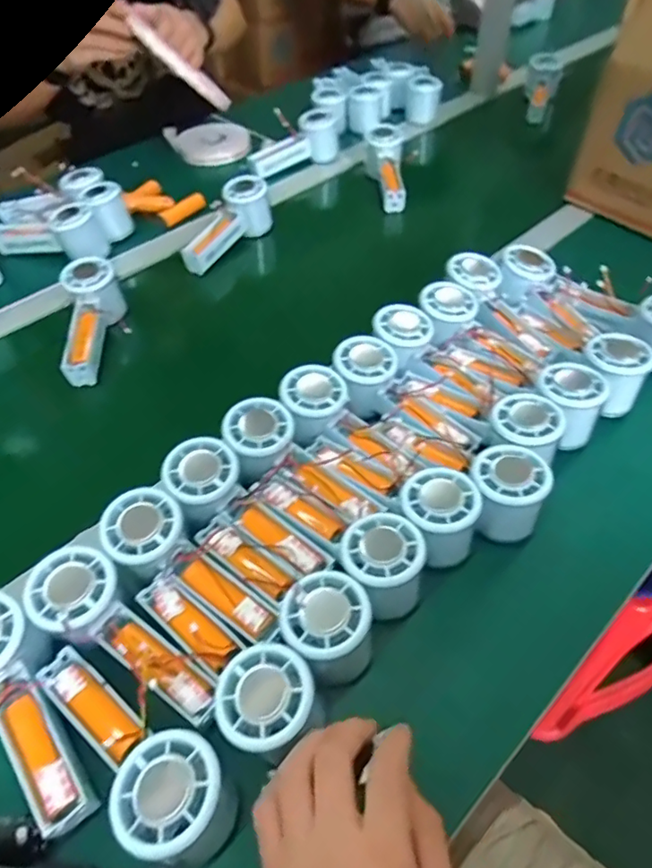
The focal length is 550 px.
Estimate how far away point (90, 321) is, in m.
0.57
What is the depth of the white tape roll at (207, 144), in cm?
90.2
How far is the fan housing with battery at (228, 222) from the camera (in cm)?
71.6
